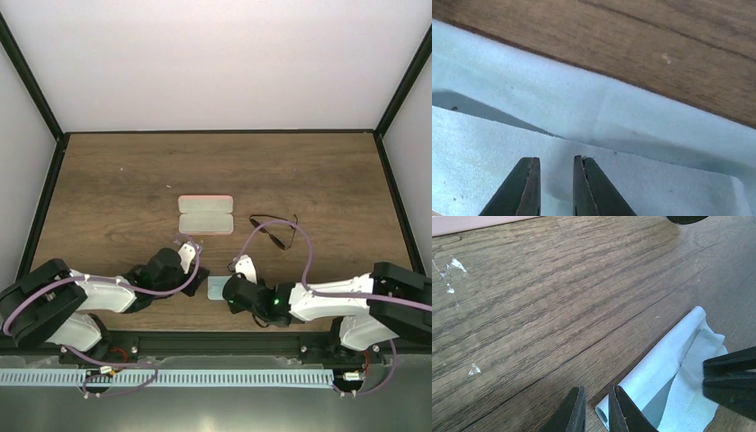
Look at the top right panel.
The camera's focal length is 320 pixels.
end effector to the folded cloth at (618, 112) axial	2.1cm
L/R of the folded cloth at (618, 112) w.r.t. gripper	right
